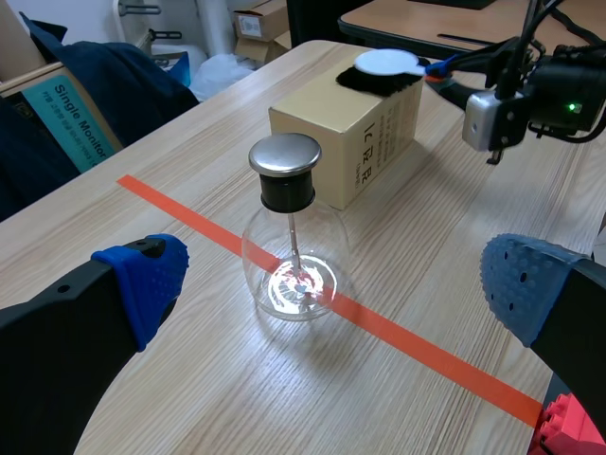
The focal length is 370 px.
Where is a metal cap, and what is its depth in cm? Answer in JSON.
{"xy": [280, 155], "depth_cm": 24.5}
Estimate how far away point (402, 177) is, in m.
0.46
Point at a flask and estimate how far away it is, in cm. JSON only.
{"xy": [295, 245], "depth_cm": 27.9}
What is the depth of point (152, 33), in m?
2.30
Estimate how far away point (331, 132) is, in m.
0.35
